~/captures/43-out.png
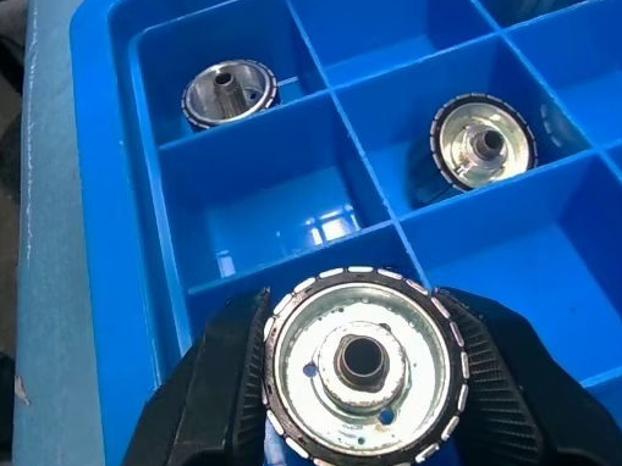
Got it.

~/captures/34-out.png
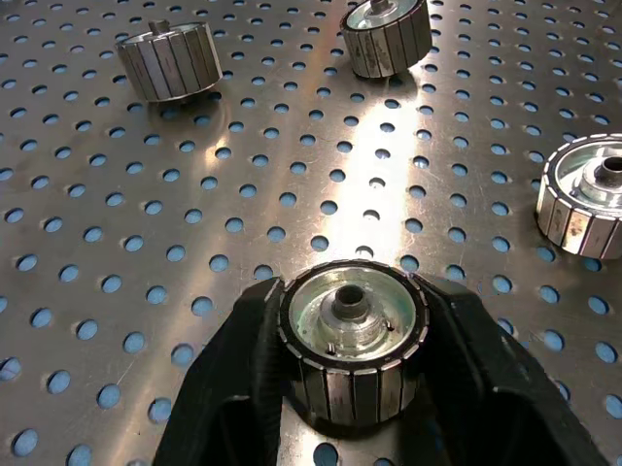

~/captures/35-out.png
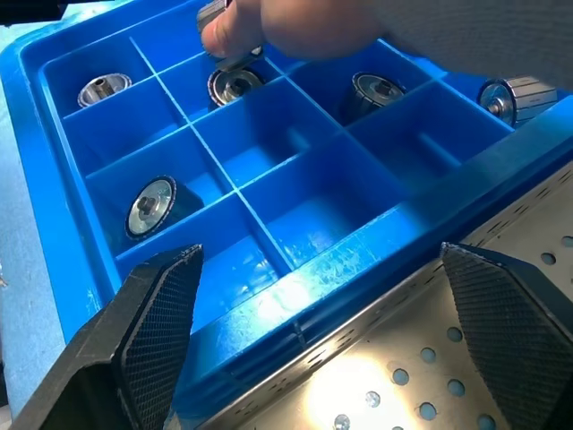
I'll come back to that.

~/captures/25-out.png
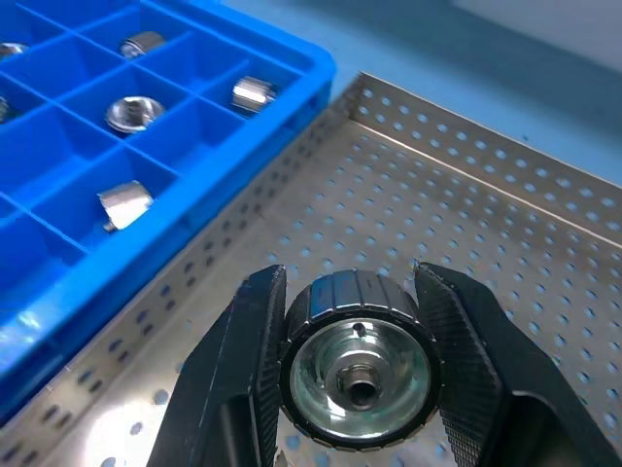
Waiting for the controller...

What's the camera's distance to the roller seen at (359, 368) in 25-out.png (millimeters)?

about 76 mm

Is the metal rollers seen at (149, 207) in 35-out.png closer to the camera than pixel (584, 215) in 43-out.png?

nope

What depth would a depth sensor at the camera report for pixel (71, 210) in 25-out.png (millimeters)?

about 200 mm

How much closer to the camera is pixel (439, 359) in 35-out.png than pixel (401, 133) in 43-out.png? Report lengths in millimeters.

29 mm

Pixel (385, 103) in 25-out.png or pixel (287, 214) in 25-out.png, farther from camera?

pixel (385, 103) in 25-out.png

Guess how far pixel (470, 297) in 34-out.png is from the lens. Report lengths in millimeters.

about 85 mm

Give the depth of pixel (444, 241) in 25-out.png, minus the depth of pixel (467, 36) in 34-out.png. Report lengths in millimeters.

55 mm

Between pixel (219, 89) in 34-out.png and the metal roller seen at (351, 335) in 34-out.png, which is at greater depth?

pixel (219, 89) in 34-out.png

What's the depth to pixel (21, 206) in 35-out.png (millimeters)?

about 221 mm

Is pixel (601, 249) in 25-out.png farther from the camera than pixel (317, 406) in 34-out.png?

yep

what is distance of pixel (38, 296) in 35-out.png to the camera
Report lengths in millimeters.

about 185 mm

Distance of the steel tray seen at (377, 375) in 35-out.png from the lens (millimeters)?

about 146 mm

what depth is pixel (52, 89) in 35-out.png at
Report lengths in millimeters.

about 211 mm

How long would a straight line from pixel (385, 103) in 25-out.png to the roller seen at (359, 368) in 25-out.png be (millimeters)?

about 260 mm

